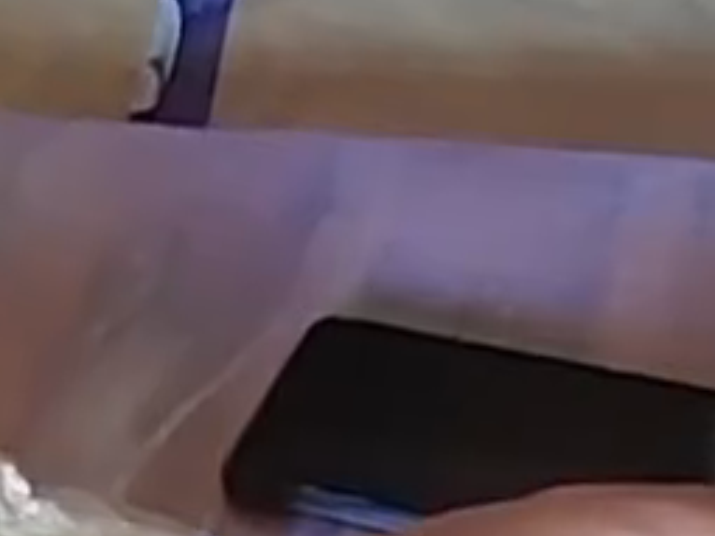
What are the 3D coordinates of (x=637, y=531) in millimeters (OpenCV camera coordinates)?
(51, 48, 324)

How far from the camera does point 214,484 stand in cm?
48.5

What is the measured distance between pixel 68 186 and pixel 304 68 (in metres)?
0.262

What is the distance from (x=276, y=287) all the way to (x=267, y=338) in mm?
26

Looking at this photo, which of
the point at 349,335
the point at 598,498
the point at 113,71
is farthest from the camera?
the point at 113,71

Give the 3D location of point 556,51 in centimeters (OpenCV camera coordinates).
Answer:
(9.6, -10.5, 87.6)

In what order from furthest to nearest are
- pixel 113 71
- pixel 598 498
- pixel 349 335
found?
pixel 113 71, pixel 349 335, pixel 598 498

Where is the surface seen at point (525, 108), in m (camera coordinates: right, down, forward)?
(0.081, -0.077, 0.869)

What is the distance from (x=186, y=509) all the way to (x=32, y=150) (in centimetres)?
19.7

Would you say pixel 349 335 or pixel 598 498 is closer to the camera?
pixel 598 498

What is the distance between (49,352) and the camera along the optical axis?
0.527 metres

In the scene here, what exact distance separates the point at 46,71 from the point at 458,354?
38.6 centimetres

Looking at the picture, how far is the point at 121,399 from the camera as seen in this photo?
51.4 cm

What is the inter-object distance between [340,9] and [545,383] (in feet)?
1.326

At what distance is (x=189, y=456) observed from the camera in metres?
0.493

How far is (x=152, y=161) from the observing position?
62.7 centimetres

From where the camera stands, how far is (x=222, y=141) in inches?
24.87

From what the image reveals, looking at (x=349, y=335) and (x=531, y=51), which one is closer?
(x=349, y=335)

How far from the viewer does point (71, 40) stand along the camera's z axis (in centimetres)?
84.5

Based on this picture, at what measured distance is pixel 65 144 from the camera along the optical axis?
0.636 m

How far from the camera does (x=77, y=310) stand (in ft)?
1.796

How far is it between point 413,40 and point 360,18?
0.091ft
